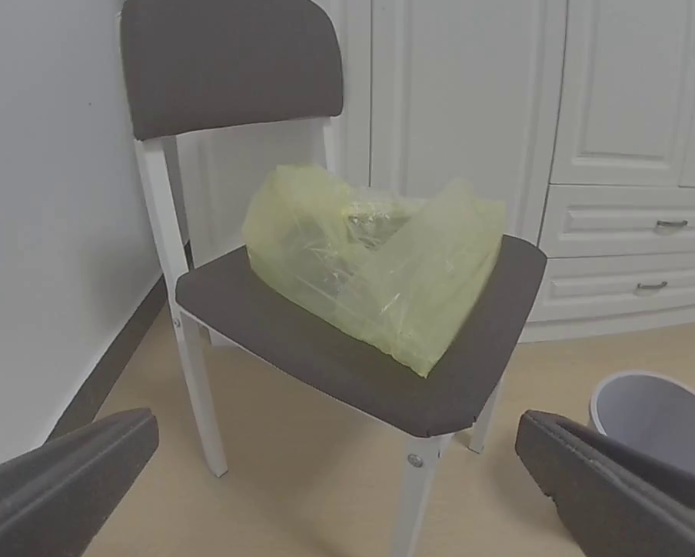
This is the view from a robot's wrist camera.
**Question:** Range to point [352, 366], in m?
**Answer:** 0.337 m

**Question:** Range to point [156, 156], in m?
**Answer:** 0.421 m

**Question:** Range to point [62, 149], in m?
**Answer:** 0.659 m

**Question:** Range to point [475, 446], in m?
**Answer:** 0.743 m

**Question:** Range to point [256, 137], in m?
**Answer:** 0.740 m

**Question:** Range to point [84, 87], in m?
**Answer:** 0.695 m

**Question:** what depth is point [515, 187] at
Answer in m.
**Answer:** 0.810 m

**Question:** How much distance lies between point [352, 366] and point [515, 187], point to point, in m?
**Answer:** 0.652 m

